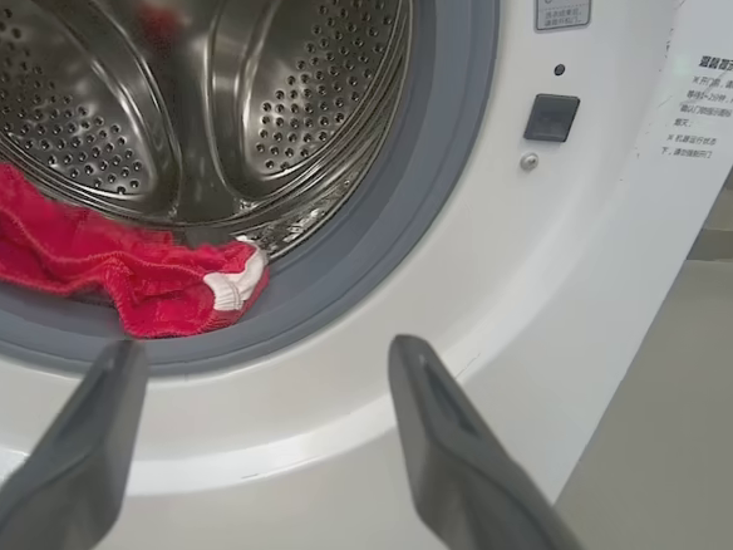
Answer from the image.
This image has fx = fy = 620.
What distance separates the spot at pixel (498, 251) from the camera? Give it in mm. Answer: about 343 mm
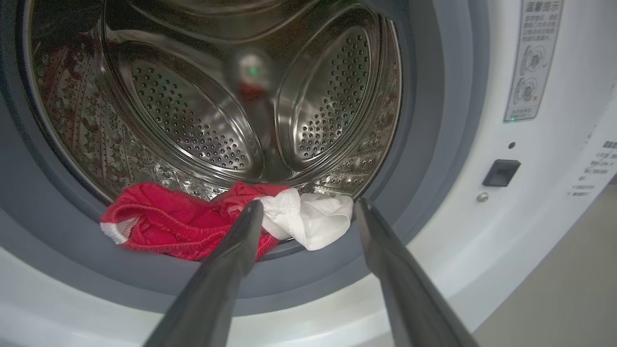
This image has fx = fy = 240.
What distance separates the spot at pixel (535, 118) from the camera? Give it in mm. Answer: about 149 mm
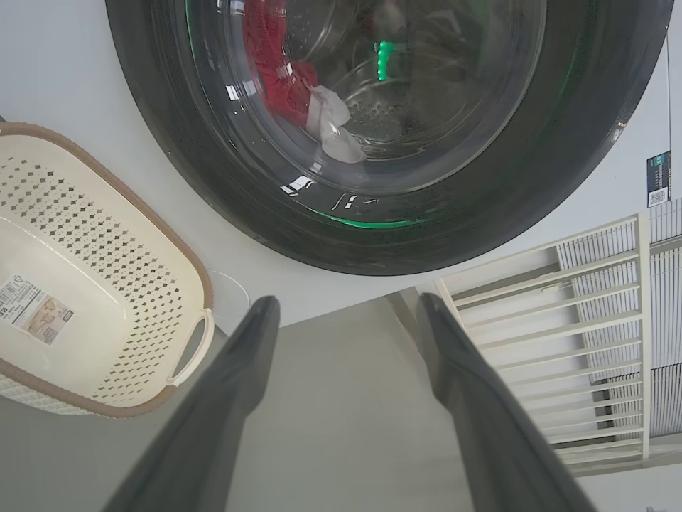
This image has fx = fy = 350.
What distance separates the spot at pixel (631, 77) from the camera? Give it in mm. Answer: about 287 mm
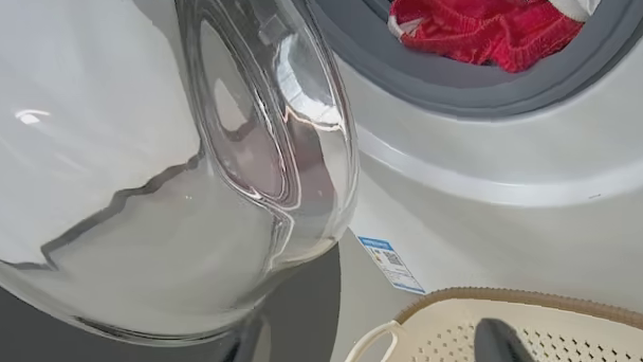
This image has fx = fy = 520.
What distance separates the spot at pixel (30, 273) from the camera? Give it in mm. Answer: about 224 mm
